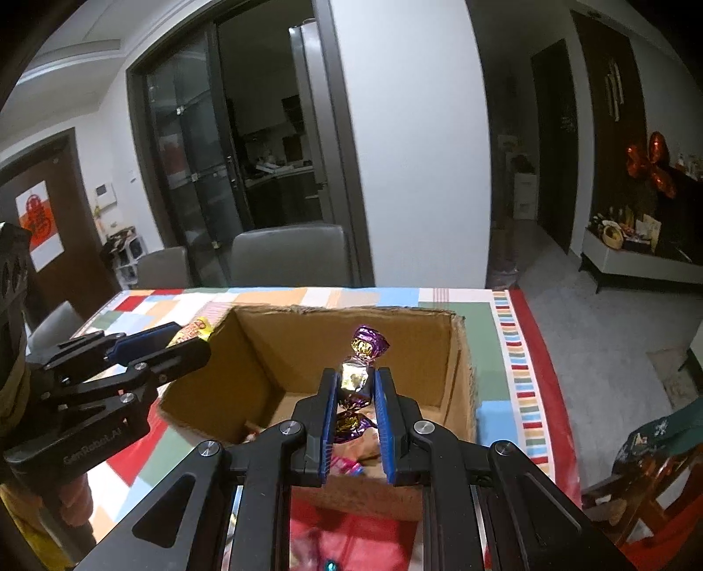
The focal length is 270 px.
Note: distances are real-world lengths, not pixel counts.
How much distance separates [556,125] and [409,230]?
7.442 feet

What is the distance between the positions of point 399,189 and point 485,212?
0.413m

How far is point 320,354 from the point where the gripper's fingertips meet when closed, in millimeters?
157

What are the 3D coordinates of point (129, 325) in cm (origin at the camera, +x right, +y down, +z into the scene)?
(-67.9, 6.8, 60.3)

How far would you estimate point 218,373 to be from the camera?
0.808ft

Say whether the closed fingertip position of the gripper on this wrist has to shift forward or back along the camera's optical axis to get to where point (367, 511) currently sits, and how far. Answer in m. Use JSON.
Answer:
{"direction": "forward", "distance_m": 0.044}

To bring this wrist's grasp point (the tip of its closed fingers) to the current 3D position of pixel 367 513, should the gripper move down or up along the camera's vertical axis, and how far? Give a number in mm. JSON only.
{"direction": "down", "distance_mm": 147}

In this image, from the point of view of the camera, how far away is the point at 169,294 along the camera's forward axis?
71.6 centimetres

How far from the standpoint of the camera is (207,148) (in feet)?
4.193

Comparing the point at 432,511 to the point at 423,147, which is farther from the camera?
the point at 423,147

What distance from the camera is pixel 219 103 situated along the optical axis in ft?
3.546

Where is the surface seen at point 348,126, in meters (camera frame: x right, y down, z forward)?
(-0.031, -0.777, 1.013)

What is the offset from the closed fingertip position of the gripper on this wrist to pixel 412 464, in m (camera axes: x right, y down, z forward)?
(0.015, 0.009, -0.063)

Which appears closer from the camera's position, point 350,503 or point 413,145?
point 350,503

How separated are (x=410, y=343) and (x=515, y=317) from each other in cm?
28.3

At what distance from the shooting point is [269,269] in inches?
26.89

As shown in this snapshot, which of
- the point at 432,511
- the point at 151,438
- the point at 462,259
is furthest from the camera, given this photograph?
the point at 462,259

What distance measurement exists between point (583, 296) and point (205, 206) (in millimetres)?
2716

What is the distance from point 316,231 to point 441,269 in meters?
0.880

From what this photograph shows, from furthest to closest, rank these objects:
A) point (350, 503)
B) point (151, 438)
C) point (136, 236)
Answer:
point (136, 236) → point (151, 438) → point (350, 503)

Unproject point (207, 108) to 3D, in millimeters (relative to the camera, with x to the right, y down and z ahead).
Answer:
(-878, -1150, 1118)

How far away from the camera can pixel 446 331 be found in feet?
0.746

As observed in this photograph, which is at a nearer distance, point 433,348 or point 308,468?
point 308,468

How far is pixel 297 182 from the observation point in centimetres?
316.7

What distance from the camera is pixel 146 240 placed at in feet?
5.488

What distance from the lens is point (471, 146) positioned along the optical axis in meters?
0.940

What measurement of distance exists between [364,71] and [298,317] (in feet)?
3.798
